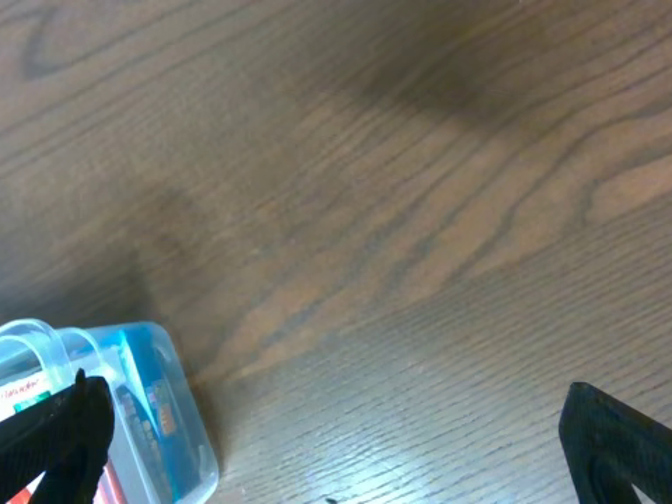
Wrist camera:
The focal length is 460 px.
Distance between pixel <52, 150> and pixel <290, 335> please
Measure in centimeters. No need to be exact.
~21cm
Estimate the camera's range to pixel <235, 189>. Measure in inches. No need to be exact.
~11in
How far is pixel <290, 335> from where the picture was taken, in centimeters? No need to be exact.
~27cm
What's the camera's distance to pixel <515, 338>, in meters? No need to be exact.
~0.24m
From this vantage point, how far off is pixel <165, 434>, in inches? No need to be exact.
~10in
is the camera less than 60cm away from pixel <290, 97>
yes
